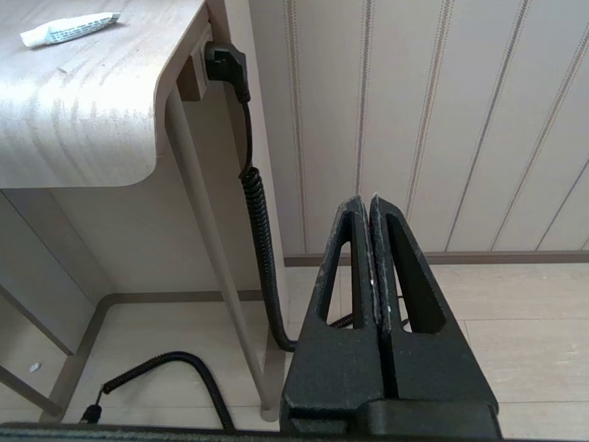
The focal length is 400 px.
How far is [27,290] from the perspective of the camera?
94.6cm

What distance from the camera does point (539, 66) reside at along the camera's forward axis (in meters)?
0.654

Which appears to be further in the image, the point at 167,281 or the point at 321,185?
the point at 167,281

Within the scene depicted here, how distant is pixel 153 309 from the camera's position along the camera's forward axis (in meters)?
1.163

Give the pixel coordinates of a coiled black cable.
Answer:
(257, 208)

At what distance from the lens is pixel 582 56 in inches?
24.90

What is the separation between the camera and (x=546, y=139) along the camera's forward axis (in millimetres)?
762

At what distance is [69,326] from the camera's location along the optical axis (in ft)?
3.524

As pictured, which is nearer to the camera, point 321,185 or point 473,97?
point 473,97

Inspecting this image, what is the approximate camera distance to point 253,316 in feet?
3.474

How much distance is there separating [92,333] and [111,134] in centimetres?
102.5

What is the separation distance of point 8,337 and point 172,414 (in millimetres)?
555

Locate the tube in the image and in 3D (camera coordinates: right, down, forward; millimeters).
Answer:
(69,29), at (-166, -142, 309)

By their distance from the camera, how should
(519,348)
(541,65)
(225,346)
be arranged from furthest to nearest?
(225,346) > (519,348) > (541,65)

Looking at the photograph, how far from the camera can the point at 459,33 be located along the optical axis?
629 mm

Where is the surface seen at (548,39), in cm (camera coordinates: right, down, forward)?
(42.5, -30.4, 61.9)

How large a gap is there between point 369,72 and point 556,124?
0.393 meters

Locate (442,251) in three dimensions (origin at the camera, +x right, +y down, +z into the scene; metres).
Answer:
(0.415, 0.085, 1.072)

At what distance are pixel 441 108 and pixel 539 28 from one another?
0.661 feet
